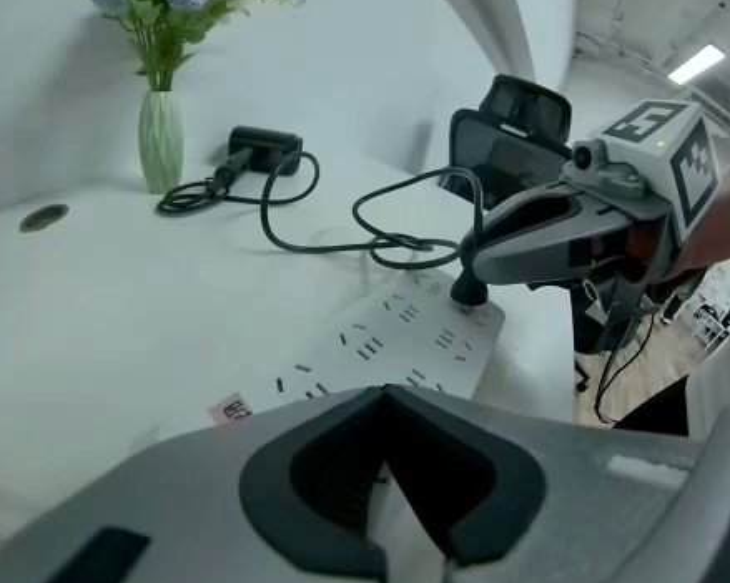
Input: how far away is the spot at 310,328 from the spot at 501,243
Use mm. Just the number.
Output: 143
Input: What's the depth to the spot at 310,328 in mm? Just the number.
Output: 182
Input: depth from camera for the spot at 168,145
Use mm. Just the number.
Output: 233
Input: Estimate the camera's range to the spot at 419,251. Use mm. Just the number.
Output: 297
Input: What's the depth to the spot at 305,381 in mm? Just the number.
Output: 121
Input: If I'm looking through this camera, how far away is the spot at 182,349 in mm? Just the number.
Output: 144
